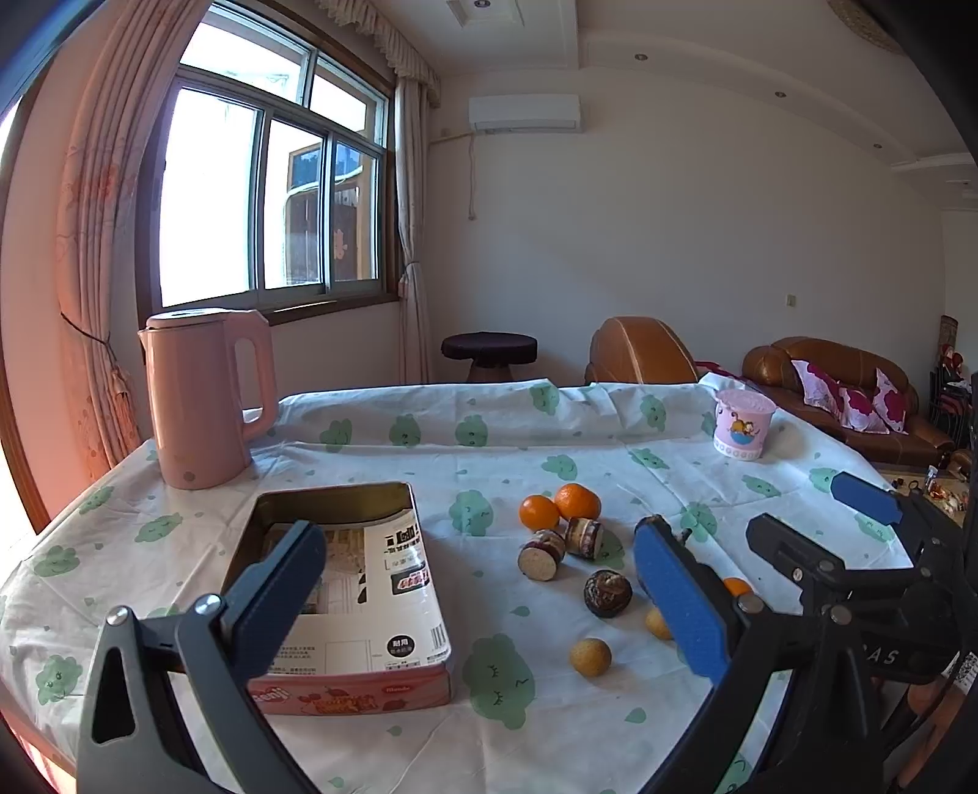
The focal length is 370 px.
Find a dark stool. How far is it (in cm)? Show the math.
Location: (489, 354)
Opposite edges: (445, 357), (536, 357)
Span in pixels = 536 - 445 = 91 px
True span ~ 55.1 cm
Distance = focal length * true span / span in pixels = 370 * 55.1 / 91 = 224.0 cm
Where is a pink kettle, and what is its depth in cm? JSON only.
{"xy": [204, 397], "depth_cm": 36.3}
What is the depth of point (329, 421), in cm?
50.1
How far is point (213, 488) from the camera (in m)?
0.375
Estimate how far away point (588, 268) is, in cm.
235.8
